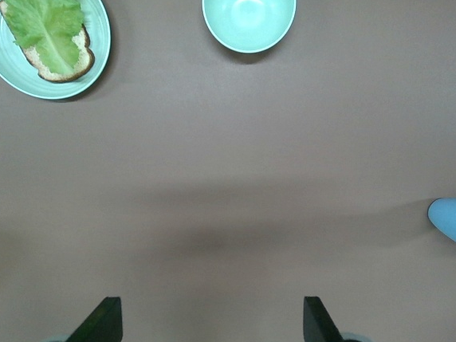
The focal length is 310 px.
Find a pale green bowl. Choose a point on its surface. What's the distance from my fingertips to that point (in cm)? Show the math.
Where the fingertips would meet: pixel (213, 303), depth ≈ 16.4 cm
Pale green bowl: pixel (249, 20), depth ≈ 48.3 cm
Forward = object depth − fingertip depth = 48.3 − 16.4 = 31.9 cm
Right of the fingertips ≈ 3.6 cm
Down from the fingertips ≈ -32.4 cm
Distance = √(forward² + right² + down²) = √(31.9² + 3.6² + (-32.4)²) = 45.6 cm
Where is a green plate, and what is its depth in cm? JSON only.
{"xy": [99, 48], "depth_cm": 48.3}
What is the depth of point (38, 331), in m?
0.606
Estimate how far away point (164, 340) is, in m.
0.619
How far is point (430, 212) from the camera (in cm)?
55.9
